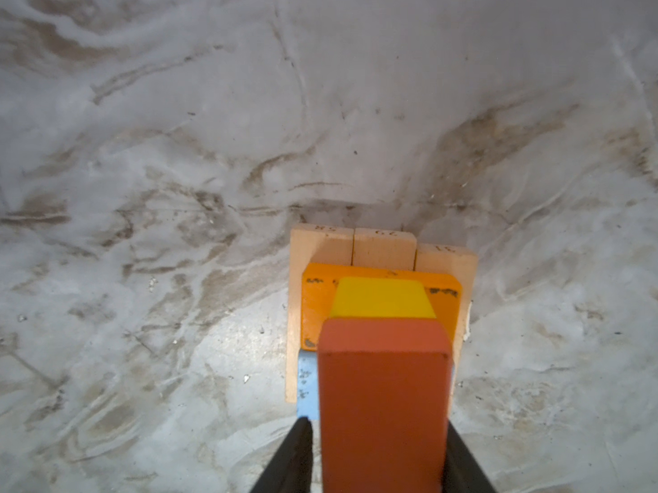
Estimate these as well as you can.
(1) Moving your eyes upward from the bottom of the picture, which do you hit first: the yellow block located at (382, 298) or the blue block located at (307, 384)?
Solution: The blue block.
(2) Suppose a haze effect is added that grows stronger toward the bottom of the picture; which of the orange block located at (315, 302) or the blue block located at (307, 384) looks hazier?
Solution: The blue block.
